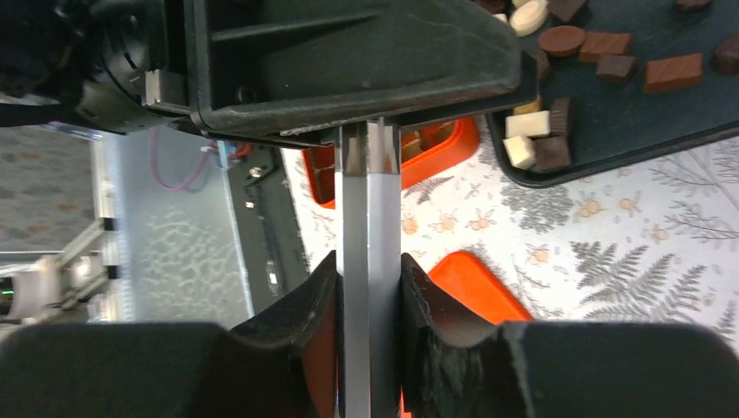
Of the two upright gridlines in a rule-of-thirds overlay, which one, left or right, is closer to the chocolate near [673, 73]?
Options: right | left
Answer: right
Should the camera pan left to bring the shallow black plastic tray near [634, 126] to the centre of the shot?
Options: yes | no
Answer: no
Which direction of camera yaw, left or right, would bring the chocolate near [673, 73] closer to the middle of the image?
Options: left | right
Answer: right
